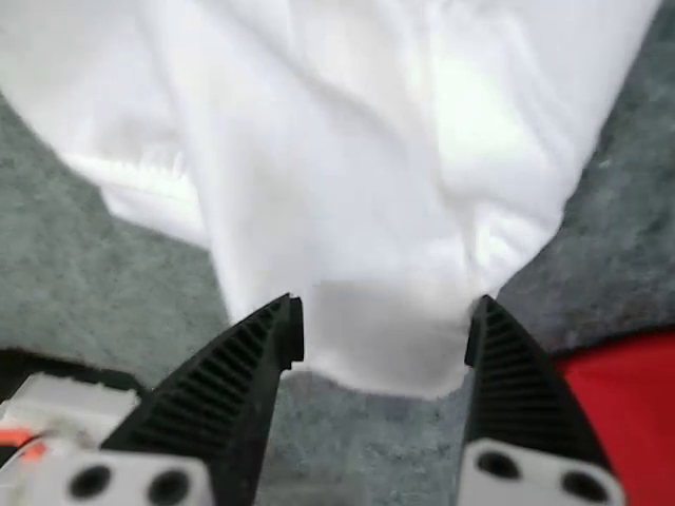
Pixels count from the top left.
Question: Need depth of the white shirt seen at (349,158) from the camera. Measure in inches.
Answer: 5.0

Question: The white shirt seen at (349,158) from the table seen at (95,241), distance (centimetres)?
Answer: 9.9

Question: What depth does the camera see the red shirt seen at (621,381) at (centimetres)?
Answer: 14.9

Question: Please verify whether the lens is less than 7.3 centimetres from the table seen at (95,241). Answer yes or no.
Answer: No.

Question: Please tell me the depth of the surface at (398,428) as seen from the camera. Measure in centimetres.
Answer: 20.3

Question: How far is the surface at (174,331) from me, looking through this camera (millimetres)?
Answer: 190

